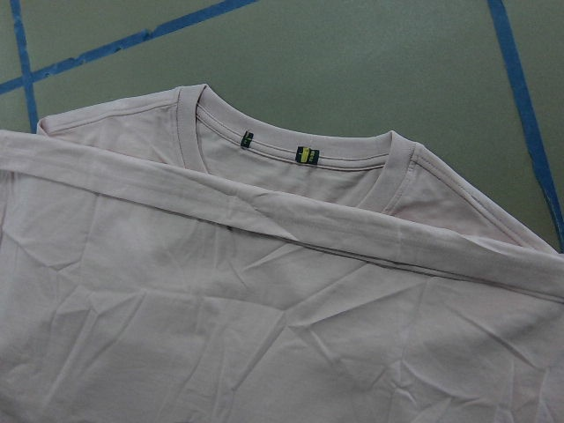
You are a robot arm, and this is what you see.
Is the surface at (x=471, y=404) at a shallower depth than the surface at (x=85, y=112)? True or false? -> True
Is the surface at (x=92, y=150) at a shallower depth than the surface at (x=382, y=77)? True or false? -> False
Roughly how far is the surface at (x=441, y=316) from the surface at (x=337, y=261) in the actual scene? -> 0.081 meters
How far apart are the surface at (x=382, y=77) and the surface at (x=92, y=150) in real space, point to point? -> 0.248 meters
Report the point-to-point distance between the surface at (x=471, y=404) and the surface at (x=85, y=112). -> 0.381 meters
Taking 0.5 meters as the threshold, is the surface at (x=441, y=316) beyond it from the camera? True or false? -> False
